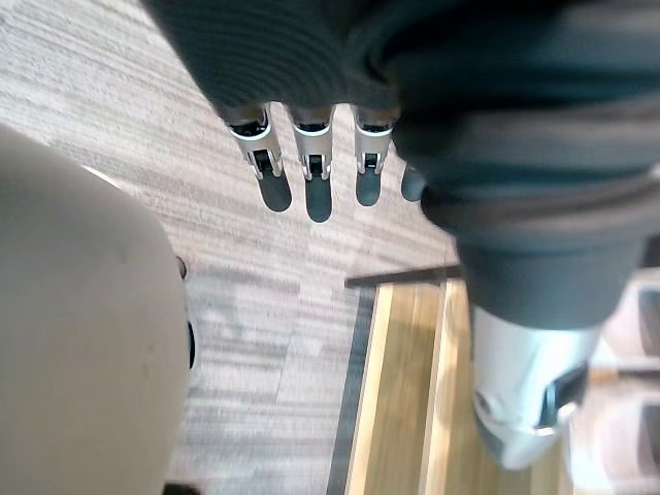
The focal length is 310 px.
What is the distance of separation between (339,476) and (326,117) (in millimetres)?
703

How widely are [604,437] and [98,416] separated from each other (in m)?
0.350

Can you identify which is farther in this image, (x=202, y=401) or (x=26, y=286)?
(x=202, y=401)

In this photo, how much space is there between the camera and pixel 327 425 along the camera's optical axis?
24.21 inches

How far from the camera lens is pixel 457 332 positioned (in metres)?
0.411

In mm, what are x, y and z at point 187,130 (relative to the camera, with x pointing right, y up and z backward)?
(-265, 219, -545)

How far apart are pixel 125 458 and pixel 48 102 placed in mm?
562

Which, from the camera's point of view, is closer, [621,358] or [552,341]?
[552,341]

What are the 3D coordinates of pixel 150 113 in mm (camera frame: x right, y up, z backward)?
(-313, 235, -519)

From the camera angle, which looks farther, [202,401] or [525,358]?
[202,401]

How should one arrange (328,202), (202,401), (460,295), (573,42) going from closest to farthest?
(573,42) → (328,202) → (460,295) → (202,401)

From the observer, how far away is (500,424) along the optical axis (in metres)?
0.077

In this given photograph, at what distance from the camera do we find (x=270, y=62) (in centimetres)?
6.8

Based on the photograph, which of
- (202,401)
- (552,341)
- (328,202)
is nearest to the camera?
(552,341)

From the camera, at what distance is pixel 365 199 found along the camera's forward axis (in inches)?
6.98

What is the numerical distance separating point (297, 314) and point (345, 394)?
0.200m

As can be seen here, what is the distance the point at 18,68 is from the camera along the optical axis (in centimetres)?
44.1

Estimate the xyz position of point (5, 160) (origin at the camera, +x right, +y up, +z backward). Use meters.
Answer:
(-0.127, 0.036, -0.117)

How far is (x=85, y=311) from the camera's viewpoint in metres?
0.123

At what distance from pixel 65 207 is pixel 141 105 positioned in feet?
1.617

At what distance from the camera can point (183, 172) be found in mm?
537

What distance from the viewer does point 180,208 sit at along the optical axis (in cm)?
53.1

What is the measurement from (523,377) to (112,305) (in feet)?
0.507
